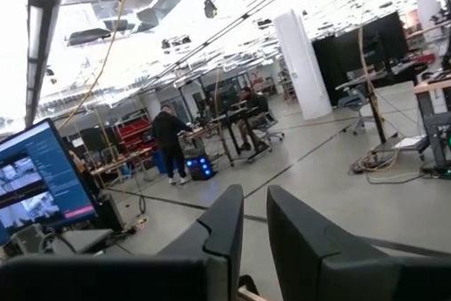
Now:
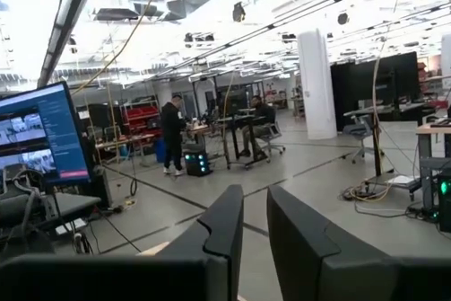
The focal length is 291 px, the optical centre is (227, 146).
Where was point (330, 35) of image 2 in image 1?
[304, 12]
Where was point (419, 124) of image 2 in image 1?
[415, 83]
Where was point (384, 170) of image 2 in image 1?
[388, 135]
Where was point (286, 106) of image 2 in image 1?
[275, 91]
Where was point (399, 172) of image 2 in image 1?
[404, 135]
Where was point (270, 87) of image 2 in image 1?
[255, 76]
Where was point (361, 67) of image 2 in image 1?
[344, 38]
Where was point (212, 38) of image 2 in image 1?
[188, 39]
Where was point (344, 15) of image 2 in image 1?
out of view
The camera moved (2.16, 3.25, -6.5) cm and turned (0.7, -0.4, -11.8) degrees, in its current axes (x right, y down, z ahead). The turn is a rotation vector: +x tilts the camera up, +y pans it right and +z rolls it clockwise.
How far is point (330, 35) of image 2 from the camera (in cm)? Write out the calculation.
Match in image 1: (304, 12)
Lens distortion: small
Without the rotation = (304, 12) rotated by (-0.7, 0.4, 11.8) degrees = (331, 35)
Disparity in x = 331 - 330 = 1 px, too small to triangulate
Depth ≈ 586.3 cm
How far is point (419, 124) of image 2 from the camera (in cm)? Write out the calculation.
Match in image 1: (415, 83)
Lens distortion: small
Without the rotation = (415, 83) rotated by (-0.7, 0.4, 11.8) degrees = (426, 126)
Disparity in x = 426 - 419 = 7 px, too small to triangulate
Depth ≈ 310.4 cm
